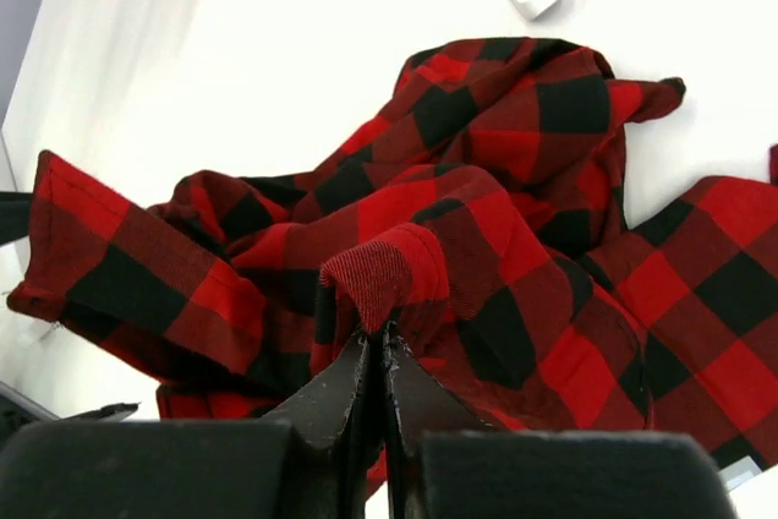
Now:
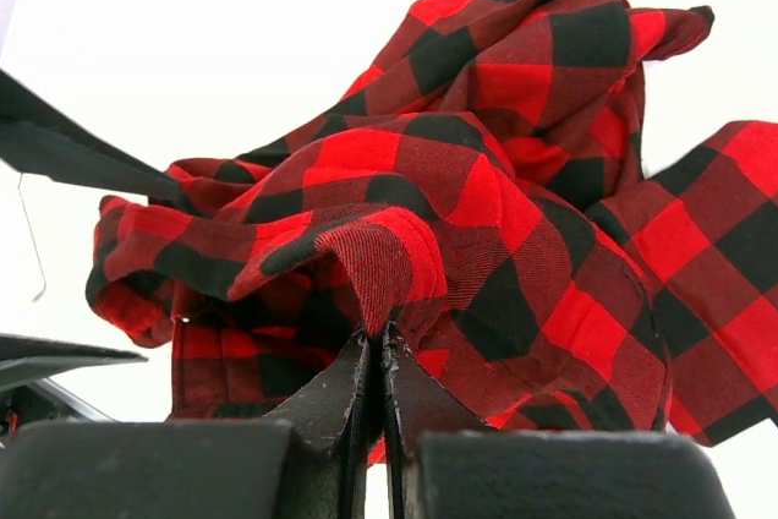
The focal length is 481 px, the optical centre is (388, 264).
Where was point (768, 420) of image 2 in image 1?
[748, 457]
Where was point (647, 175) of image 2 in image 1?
[630, 227]
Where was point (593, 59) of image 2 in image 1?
[577, 125]
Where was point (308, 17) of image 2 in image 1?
[312, 69]
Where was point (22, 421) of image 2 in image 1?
hidden
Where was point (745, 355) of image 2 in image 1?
[724, 396]
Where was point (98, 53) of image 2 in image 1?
[109, 97]
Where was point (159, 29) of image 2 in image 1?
[168, 77]
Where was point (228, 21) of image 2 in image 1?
[234, 70]
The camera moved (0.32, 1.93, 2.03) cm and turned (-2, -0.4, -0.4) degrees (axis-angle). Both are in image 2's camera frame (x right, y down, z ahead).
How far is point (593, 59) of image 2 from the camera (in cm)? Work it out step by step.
In image 1: (577, 125)
Lens distortion: small
Corrected for the turn = (577, 125) rotated by (2, 0.4, 0.4) degrees = (584, 108)
Disparity in y = 108 - 59 = 49 px
Pixels from centre = 108 - 264 = -156 px
Depth = (focal length * move down - pixels from centre * move ahead) / disparity = (481 * 1.93 - (-156) * 2.03) / 49 = (928.33 - (-316.68)) / 49 = 1245.01 / 49 = 25.4 cm
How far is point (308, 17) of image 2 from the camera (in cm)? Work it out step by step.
In image 1: (312, 69)
Lens distortion: small
Corrected for the turn = (312, 69) rotated by (2, 0.4, 0.4) degrees = (316, 49)
Disparity in y = 49 - 17 = 32 px
Pixels from centre = 49 - 264 = -215 px
Depth = (focal length * move down - pixels from centre * move ahead) / disparity = (481 * 1.93 - (-215) * 2.03) / 32 = (928.33 - (-436.45)) / 32 = 1364.78 / 32 = 42.6 cm
